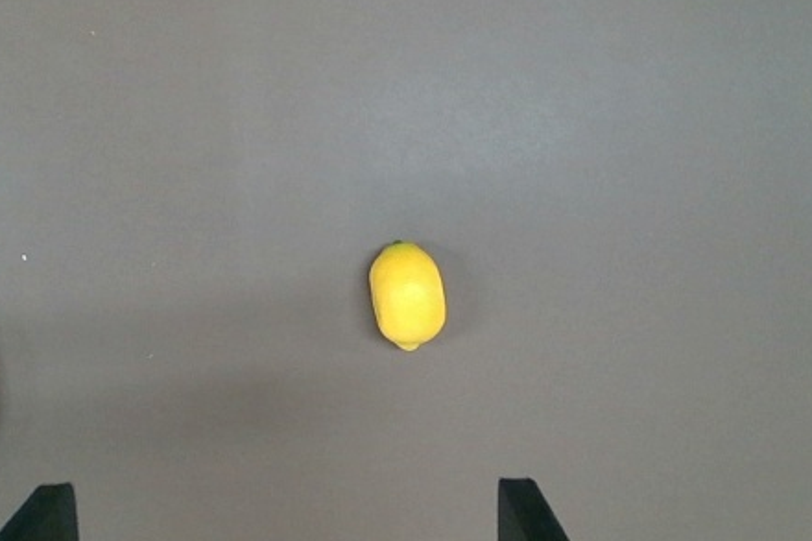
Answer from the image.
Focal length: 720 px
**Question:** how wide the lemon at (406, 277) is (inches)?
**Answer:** Looks like 2.3 in.

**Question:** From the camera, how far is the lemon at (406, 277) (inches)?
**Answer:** It's 23.1 in away.

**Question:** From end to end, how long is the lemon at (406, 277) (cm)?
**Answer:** Looks like 8.9 cm.

